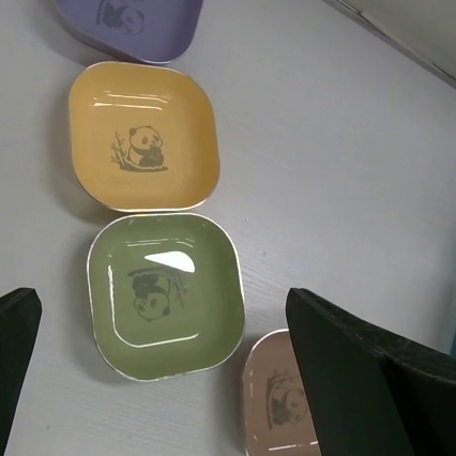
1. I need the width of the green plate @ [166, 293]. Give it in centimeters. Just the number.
14.1
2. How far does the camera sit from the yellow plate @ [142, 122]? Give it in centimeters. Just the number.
41.7
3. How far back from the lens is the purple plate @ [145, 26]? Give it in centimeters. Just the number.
43.6
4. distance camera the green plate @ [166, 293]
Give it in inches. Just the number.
15.7
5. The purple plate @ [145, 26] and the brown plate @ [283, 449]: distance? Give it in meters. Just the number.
0.456
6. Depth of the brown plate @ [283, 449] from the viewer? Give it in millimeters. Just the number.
416
